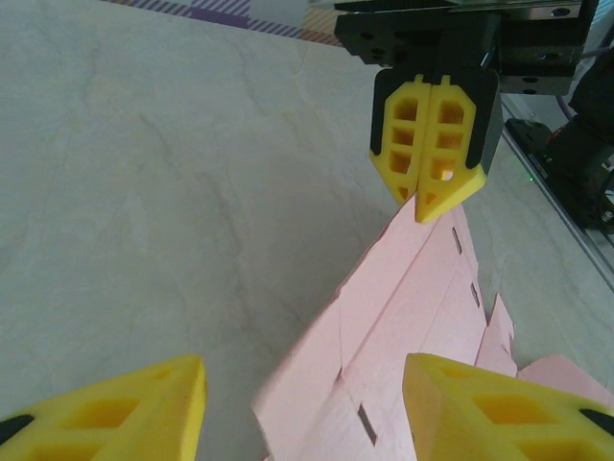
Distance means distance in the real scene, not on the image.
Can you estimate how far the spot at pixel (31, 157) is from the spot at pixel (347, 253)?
0.270 m
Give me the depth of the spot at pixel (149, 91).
0.393 m
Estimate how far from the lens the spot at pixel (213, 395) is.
0.222 m
